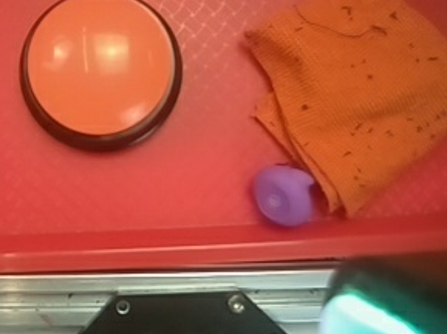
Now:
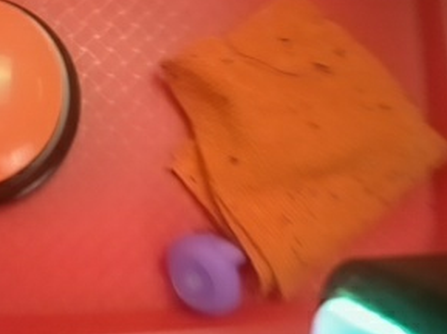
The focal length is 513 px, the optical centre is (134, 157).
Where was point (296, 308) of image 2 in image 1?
[357, 223]
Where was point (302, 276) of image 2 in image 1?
[362, 196]
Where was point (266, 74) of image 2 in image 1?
[330, 37]
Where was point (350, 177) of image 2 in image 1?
[402, 117]
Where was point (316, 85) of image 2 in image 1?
[372, 44]
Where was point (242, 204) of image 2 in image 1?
[312, 142]
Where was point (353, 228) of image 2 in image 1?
[406, 159]
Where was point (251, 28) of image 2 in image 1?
[317, 0]
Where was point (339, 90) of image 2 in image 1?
[392, 47]
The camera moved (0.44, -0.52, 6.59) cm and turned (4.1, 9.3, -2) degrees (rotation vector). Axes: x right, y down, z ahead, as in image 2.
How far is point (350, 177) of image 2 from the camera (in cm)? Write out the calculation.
Match in image 1: (402, 117)
Lens distortion: too large to triangulate
Depth by eye ≈ 21.3 cm
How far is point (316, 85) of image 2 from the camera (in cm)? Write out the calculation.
Match in image 1: (372, 44)
Lens distortion: too large to triangulate
Depth by eye ≈ 21.3 cm
